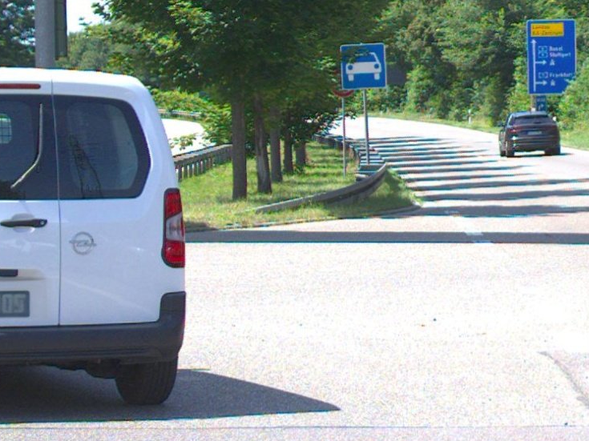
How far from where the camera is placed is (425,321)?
2087 cm

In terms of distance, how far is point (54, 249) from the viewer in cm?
1366

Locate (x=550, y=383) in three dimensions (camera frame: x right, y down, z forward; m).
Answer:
(1.51, 0.96, 16.16)

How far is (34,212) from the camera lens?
44.8 ft

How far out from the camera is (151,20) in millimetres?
46250

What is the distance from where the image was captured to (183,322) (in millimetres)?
13927

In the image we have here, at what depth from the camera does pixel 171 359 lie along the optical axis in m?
13.8

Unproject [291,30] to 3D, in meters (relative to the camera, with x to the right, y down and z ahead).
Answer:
(-0.06, -3.09, 44.84)

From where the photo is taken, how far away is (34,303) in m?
13.7

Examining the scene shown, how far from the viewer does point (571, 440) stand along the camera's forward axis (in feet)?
43.5

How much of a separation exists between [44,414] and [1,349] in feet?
3.01

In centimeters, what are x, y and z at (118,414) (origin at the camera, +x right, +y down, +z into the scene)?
(-92, 101, 1441)

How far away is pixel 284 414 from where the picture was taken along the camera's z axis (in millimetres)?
14429

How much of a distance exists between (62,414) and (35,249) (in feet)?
3.79
